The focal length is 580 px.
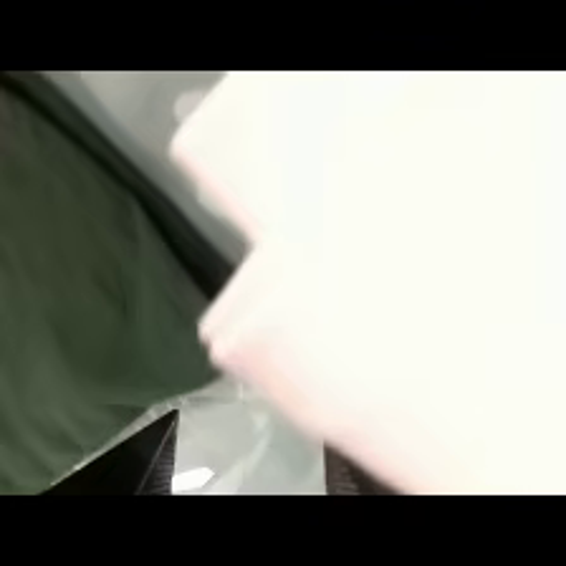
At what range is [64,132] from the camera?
0.19 m

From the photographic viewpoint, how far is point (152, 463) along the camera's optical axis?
0.16 meters

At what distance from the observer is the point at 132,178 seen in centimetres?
18.7

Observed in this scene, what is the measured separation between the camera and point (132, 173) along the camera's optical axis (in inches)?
7.32

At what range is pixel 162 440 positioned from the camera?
168 millimetres

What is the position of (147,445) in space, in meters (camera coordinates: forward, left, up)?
(0.160, 0.027, -0.036)

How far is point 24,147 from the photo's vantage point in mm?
207

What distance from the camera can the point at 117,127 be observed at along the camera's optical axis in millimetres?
176

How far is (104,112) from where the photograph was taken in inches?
6.88

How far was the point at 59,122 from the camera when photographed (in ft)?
0.62
